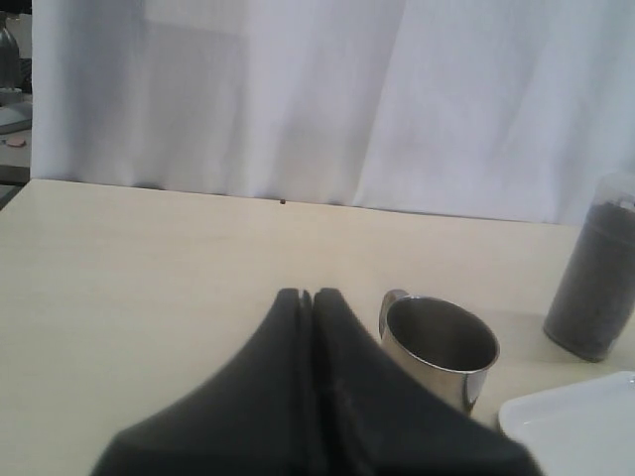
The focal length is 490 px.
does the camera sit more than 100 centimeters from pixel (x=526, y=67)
nope
